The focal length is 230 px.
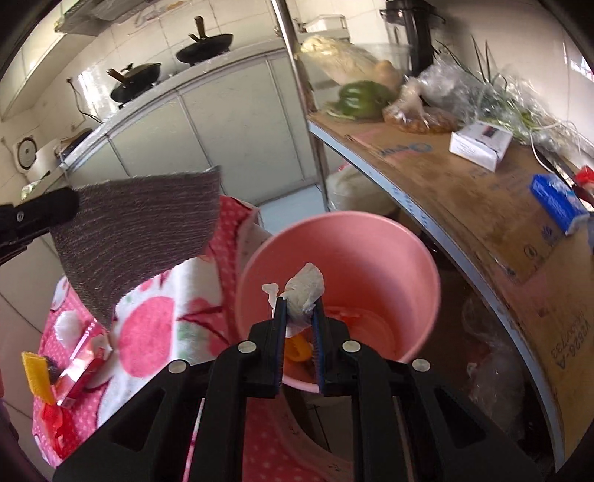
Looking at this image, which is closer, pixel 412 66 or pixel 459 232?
pixel 459 232

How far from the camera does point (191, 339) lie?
0.586ft

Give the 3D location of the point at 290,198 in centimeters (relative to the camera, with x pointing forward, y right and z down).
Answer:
(117.7, -4.0, -23.9)

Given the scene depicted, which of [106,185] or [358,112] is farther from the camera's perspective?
[358,112]

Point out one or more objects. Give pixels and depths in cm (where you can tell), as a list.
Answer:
- pink dotted blanket (156, 322): 21.2 cm
- pink bucket (371, 237): 30.1 cm
- metal shelf (464, 200): 17.5 cm
- silvery foil sheet (137, 237)

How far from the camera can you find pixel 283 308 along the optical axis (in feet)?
0.366

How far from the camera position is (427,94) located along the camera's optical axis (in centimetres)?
27.8

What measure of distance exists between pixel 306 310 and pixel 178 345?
140 mm

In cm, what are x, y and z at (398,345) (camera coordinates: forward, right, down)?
(34.6, 17.6, 17.6)

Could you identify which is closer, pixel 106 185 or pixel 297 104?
pixel 106 185

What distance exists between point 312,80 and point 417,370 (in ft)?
1.907

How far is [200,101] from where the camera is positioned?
0.754 m

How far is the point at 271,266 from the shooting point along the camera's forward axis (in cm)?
30.1

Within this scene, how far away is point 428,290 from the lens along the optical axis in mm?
212

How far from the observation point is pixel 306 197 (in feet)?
3.777

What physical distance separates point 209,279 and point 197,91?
87.9 centimetres

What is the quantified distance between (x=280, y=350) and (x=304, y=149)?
107.4cm

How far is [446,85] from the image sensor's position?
0.254 meters
